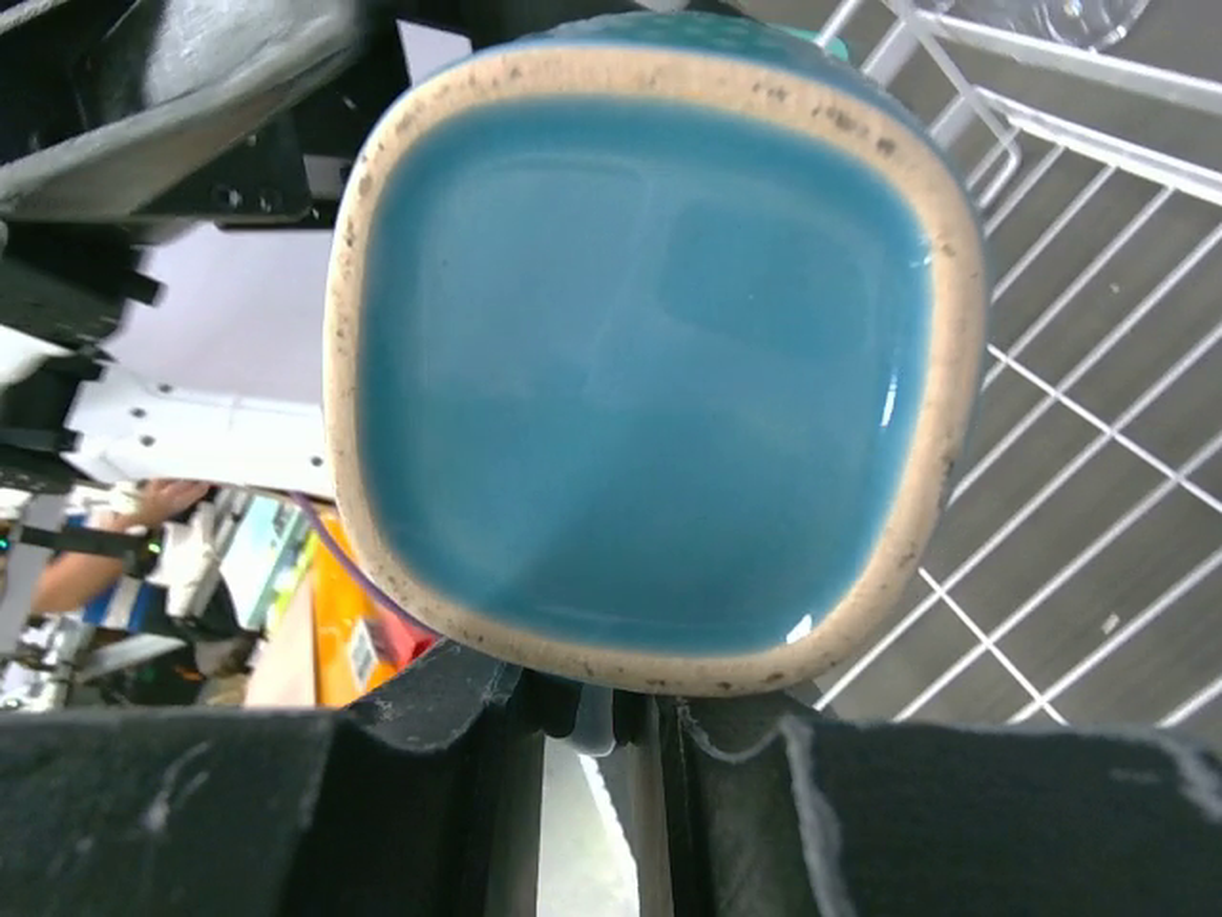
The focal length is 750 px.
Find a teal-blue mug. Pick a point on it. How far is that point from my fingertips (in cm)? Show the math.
Where the fingertips would meet: at (592, 566), depth ≈ 14.9 cm
Teal-blue mug: at (659, 287), depth ≈ 7.2 cm
Ahead = object depth − fingertip depth = 7.2 − 14.9 = -7.7 cm
Right of the fingertips ≈ 0.8 cm
Down from the fingertips ≈ -3.7 cm
Total distance = √(ahead² + right² + down²) = √((-7.7)² + 0.8² + (-3.7)²) = 8.6 cm
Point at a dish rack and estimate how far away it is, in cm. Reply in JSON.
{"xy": [1062, 602], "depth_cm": 30.0}
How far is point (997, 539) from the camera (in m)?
0.327
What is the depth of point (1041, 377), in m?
0.332
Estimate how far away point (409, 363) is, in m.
0.076
